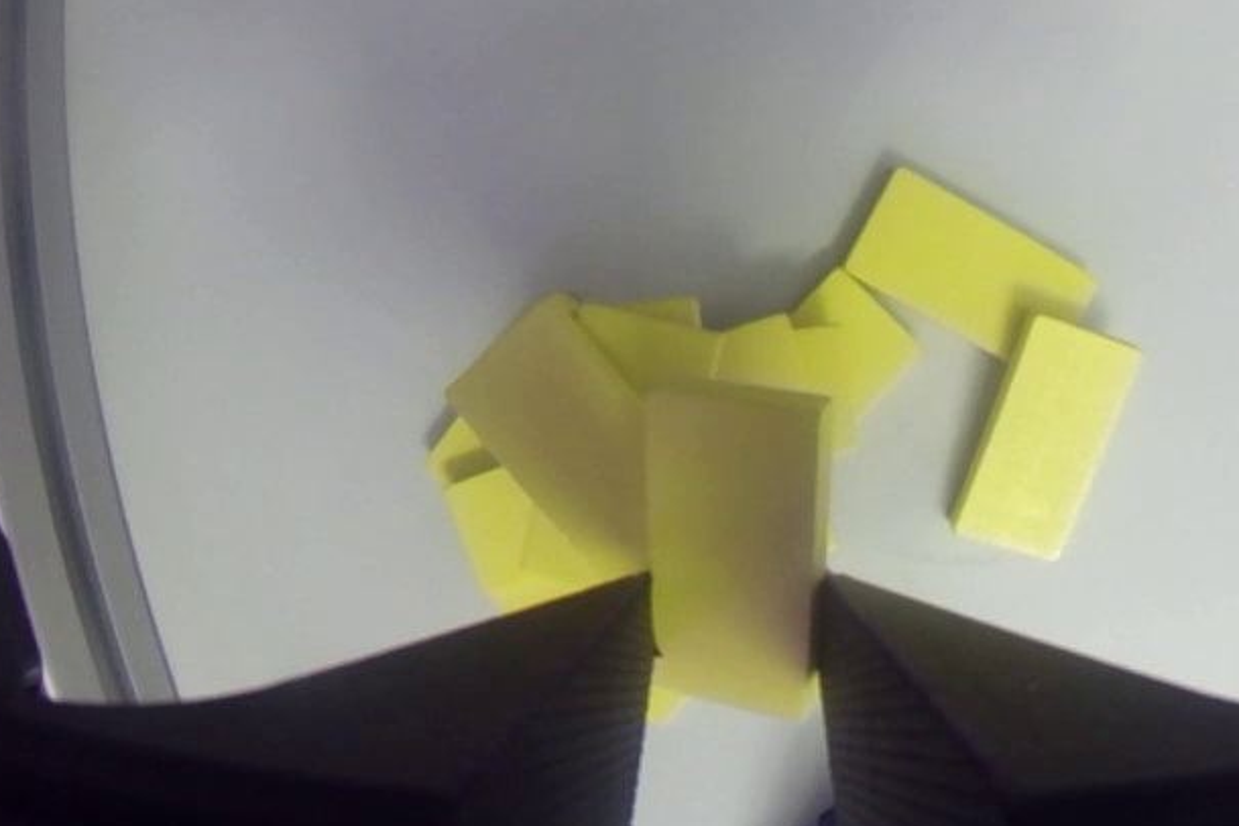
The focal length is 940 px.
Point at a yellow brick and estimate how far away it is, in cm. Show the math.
Pixel: (725, 503)
Edges: (647, 548), (824, 548)
Apparent size = 824 - 647 = 177 px
Physical size: about 2.4 cm
Depth = focal length * physical size / apparent size = 940 * 2.4 / 177 = 12.7 cm
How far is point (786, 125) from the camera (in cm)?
16.6
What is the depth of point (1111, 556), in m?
0.17
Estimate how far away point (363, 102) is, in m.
0.17
